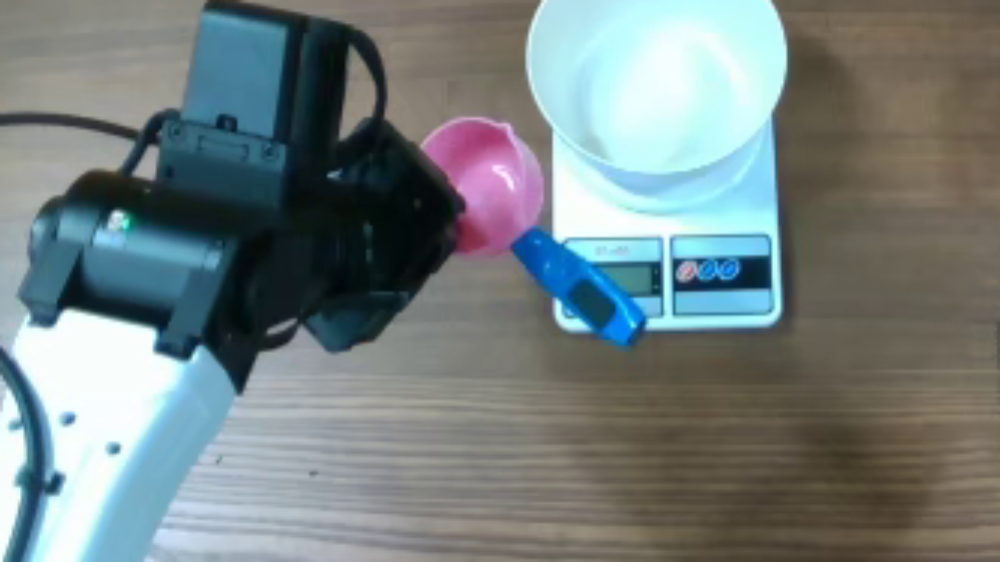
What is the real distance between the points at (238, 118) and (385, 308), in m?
0.15
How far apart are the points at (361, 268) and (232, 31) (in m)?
0.13
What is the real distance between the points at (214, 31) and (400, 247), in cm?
15.1
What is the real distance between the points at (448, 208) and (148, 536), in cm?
21.9
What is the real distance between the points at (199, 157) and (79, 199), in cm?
5.8
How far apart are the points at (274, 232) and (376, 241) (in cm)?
11.6
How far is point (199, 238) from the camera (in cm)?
47.6
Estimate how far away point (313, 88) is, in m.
0.55
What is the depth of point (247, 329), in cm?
50.2
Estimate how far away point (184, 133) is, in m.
0.53
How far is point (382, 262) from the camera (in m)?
0.63
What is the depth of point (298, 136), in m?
0.55
